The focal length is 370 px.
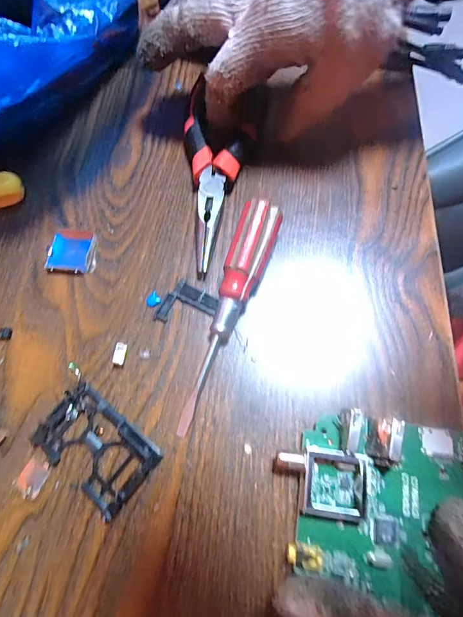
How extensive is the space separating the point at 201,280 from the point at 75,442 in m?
0.12

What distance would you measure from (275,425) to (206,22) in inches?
9.06

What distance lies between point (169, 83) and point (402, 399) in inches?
11.16

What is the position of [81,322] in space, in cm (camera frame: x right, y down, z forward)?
(-9.2, 0.9, 22.2)

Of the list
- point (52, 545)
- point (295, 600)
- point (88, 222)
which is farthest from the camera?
point (88, 222)

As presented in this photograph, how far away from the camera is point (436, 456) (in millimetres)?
185

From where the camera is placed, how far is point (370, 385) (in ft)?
0.67

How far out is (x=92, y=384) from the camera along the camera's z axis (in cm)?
20.6

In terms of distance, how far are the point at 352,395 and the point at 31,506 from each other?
17.7 centimetres

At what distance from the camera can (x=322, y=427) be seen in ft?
0.63

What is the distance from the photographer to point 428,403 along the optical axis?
197 mm

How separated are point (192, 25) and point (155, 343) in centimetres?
18.5

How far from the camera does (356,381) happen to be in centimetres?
20.4

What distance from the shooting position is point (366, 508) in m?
0.18

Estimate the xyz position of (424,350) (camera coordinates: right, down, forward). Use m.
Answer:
(0.110, 0.024, 0.210)

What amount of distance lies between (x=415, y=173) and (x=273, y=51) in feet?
0.41

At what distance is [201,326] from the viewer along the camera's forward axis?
8.61 inches

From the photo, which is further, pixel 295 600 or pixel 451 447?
pixel 451 447

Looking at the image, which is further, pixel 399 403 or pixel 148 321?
pixel 148 321

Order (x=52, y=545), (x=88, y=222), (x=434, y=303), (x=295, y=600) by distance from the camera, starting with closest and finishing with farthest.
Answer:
(x=295, y=600), (x=52, y=545), (x=434, y=303), (x=88, y=222)

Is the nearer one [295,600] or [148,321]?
[295,600]

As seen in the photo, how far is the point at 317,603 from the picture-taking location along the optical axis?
141mm

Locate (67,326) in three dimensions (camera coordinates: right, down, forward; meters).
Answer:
(-0.100, 0.011, 0.221)
